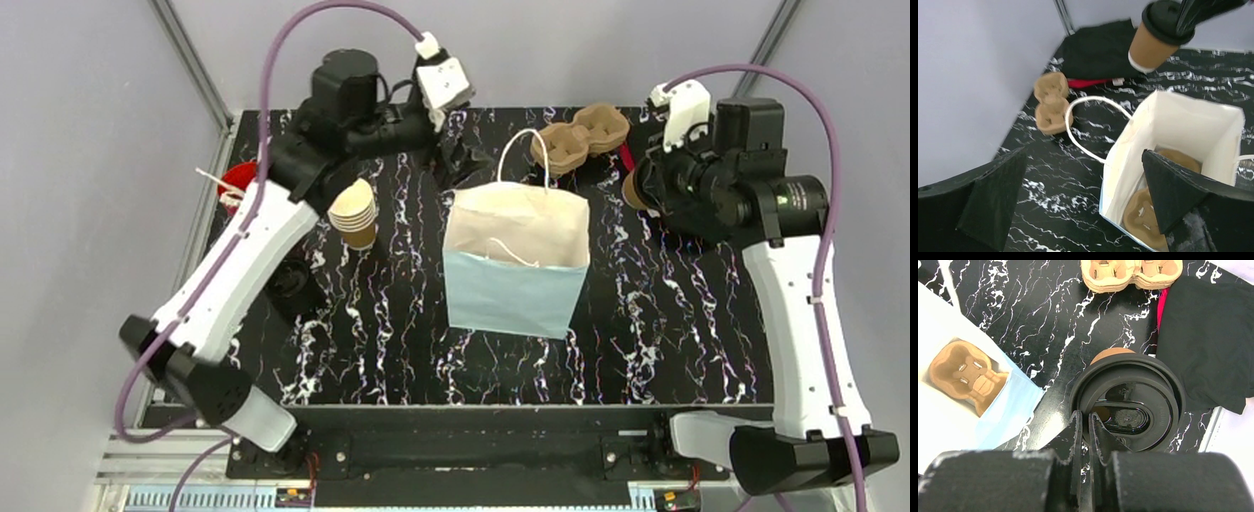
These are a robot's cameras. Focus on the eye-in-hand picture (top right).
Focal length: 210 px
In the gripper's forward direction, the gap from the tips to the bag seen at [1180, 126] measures 0.162 m.
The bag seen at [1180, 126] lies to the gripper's right.
